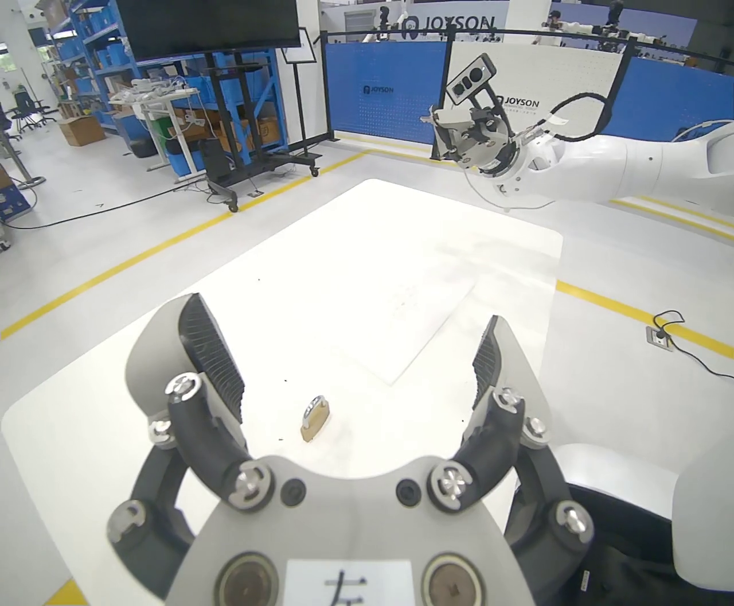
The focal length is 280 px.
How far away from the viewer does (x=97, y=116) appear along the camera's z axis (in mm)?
4169

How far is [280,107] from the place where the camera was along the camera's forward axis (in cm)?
268.2

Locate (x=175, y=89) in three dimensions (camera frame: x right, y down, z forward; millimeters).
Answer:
(-1613, -1899, 2279)

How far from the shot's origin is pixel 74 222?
2.17 meters

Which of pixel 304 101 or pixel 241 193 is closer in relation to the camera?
pixel 241 193

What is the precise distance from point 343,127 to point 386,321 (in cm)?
361.4

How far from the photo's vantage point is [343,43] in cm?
272.4

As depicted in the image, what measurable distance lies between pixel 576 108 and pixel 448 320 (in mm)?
2883

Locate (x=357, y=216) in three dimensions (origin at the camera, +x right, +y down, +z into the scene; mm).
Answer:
(2, -227, 717)

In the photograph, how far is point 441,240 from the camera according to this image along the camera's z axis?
642 millimetres

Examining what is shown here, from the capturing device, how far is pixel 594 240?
1.84m

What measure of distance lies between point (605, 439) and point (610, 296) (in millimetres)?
918

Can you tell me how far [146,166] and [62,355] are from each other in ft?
9.44

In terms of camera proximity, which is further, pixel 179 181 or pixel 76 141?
pixel 76 141

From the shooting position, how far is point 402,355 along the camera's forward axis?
0.42 metres

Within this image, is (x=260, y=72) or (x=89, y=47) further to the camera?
(x=89, y=47)

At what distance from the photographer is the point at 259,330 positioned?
44.4 cm
